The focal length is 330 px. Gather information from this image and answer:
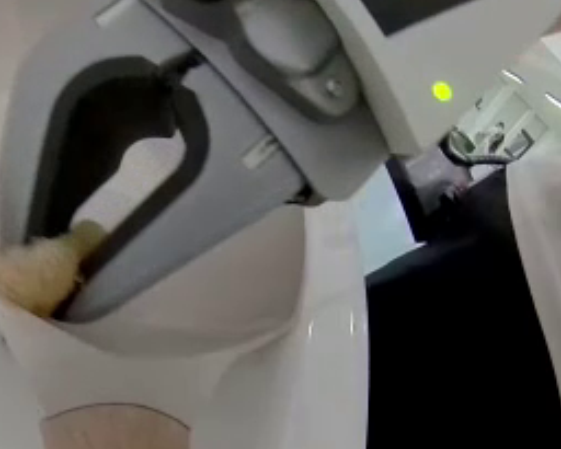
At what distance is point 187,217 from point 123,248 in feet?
0.08

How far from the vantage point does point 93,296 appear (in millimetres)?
101

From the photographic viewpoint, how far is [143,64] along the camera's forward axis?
10.4 centimetres

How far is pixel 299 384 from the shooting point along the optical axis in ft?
0.61

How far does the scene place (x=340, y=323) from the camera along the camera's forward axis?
235mm

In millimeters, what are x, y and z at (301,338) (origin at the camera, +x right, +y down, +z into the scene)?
(16, 69, 208)

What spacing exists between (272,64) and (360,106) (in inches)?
1.19

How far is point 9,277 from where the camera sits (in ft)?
0.24

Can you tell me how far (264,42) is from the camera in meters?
0.10

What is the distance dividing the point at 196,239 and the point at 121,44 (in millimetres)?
70

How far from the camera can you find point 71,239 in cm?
10.3

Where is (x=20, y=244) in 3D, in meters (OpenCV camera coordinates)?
(-0.086, 0.001, 0.090)

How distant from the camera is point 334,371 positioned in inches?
8.04

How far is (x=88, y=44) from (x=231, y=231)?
78mm

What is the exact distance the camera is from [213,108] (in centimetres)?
11.0

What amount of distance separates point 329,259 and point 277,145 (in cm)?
17.3

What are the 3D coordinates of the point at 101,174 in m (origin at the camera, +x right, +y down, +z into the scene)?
(-0.069, -0.024, 0.126)

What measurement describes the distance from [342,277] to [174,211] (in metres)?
0.19
